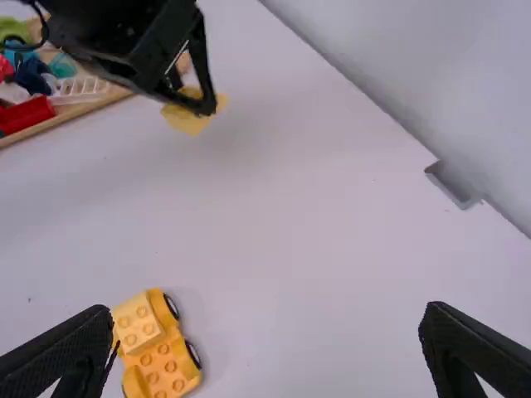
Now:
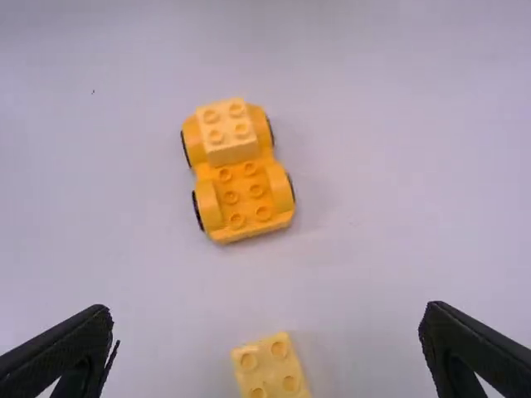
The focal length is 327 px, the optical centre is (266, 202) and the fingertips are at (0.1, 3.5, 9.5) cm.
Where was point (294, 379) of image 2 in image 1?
out of view
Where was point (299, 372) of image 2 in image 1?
out of view
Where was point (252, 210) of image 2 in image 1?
[169, 384]
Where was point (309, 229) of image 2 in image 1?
[216, 378]
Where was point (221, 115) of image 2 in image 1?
[131, 319]
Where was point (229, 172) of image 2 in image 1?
[147, 356]
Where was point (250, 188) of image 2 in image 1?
[165, 366]
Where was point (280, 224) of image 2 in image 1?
[191, 388]
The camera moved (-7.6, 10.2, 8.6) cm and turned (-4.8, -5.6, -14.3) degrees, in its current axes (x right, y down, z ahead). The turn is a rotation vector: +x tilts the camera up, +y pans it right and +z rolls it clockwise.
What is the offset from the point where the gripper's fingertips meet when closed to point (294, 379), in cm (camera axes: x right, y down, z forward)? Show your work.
Match in image 1: out of view, so can't triangulate
Depth ≈ 16.3 cm
Right of the camera = (x - centre x) × depth / focal length = (294 - 266) × 16.3 / 327 = 1.4 cm
Down from the camera = (y - centre y) × depth / focal length = (379 - 202) × 16.3 / 327 = 8.8 cm
Offset = (right, down, depth) - fingertips = (1.4, 8.8, 16.3) - (0.1, 3.5, 9.5) = (1.3, 5.3, 6.8) cm
Is that point where the fingertips would close? no
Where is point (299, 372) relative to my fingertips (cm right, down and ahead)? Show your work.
Match in image 1: out of view, so can't triangulate
Depth ≈ 16.4 cm
Right of the camera = (x - centre x) × depth / focal length = (299 - 266) × 16.4 / 327 = 1.7 cm
Down from the camera = (y - centre y) × depth / focal length = (372 - 202) × 16.4 / 327 = 8.5 cm
Offset = (right, down, depth) - fingertips = (1.7, 8.5, 16.4) - (0.1, 3.5, 9.5) = (1.6, 5.0, 6.9) cm
Is that point where the fingertips would close? no
